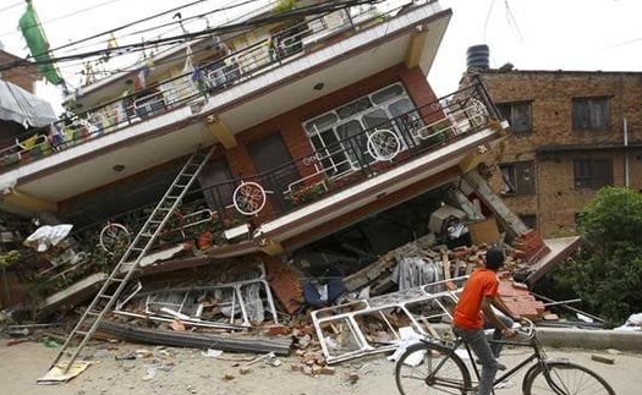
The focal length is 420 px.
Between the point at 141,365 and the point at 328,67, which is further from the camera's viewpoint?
the point at 328,67

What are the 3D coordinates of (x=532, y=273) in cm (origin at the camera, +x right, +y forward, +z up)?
(499, 998, -179)

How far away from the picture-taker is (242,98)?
33.3ft

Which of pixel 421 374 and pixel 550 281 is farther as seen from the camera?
pixel 550 281

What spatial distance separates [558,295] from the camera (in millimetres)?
10546

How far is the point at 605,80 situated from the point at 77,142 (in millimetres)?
24227

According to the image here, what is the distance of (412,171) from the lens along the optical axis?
9.77m

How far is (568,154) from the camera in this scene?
21.8 m

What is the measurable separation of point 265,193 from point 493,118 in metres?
5.80

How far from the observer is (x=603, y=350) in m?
7.33

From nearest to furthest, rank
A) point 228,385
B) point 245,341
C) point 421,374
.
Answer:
point 421,374 < point 228,385 < point 245,341

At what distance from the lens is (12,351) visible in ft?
28.1

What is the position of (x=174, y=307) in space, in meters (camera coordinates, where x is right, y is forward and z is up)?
(-3.53, 10.09, -2.65)

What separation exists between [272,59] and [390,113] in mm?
3532

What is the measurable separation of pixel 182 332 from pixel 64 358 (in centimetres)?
218

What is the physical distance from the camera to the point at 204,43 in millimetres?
13544

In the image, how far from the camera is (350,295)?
10.1 metres

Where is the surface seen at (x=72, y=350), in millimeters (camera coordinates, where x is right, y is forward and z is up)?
(-5040, 8471, -3104)

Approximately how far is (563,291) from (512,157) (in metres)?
13.0

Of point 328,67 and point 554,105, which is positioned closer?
point 328,67

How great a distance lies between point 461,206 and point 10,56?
1793 centimetres

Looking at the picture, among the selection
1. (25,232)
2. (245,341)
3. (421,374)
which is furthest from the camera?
(25,232)

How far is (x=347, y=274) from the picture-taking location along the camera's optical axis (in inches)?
436
